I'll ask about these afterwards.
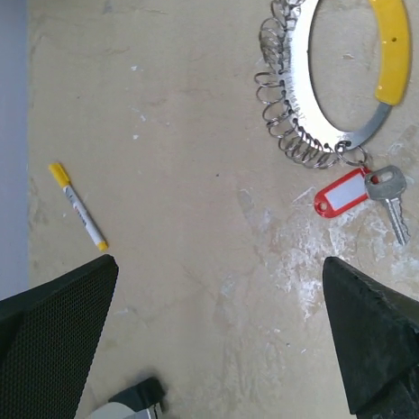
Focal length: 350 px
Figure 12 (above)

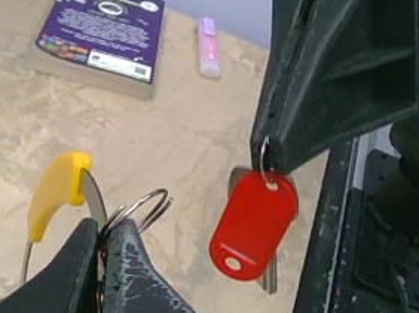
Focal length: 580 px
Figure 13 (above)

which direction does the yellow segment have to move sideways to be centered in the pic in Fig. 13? right
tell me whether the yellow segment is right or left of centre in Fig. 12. left
